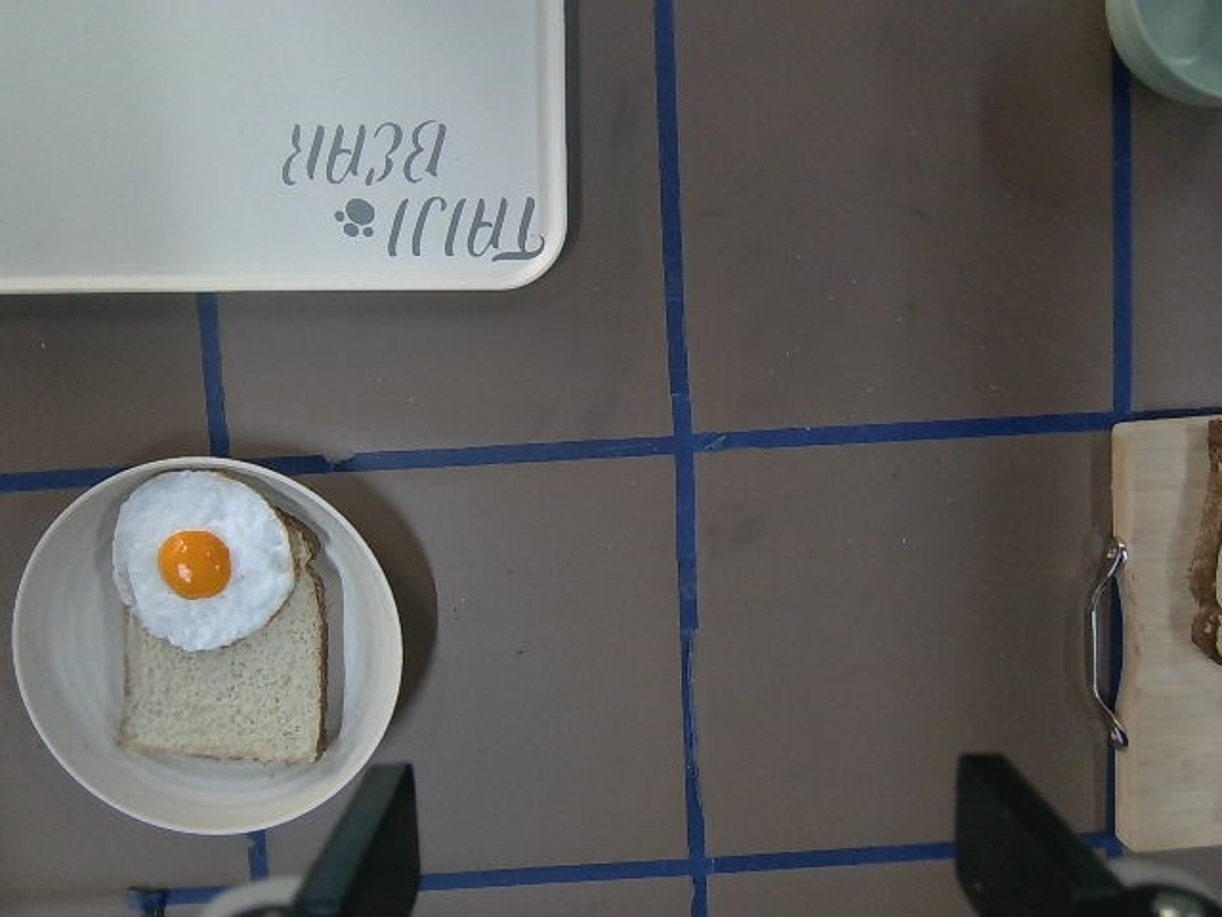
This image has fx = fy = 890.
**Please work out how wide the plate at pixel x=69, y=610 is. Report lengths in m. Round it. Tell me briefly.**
Side to side, the width of the plate at pixel x=69, y=610 is about 0.20 metres.

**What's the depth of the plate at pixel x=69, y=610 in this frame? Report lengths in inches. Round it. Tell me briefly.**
The plate at pixel x=69, y=610 appears at a camera distance of 18 inches.

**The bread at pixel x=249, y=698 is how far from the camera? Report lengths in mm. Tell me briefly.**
The distance from the camera to the bread at pixel x=249, y=698 is 468 millimetres.

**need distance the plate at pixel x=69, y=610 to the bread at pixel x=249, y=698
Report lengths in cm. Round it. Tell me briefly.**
From the plate at pixel x=69, y=610 to the bread at pixel x=249, y=698 it is 11 centimetres.

